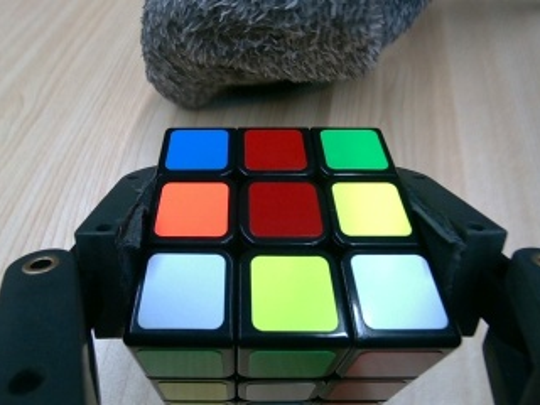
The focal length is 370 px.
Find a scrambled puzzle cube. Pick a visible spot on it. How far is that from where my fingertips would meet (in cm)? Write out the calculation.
Where the fingertips would meet: at (279, 209), depth ≈ 11.2 cm
Scrambled puzzle cube: at (280, 228), depth ≈ 8.0 cm
Ahead = object depth − fingertip depth = 8.0 − 11.2 = -3.2 cm
Right of the fingertips ≈ -0.2 cm
Down from the fingertips ≈ 0.4 cm
Total distance = √(ahead² + right² + down²) = √((-3.2)² + (-0.2)² + 0.4²) = 3.2 cm
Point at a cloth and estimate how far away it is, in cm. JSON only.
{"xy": [269, 43], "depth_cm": 16.4}
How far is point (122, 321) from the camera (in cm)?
7.7
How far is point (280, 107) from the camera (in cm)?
22.0
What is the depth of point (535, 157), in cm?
18.6
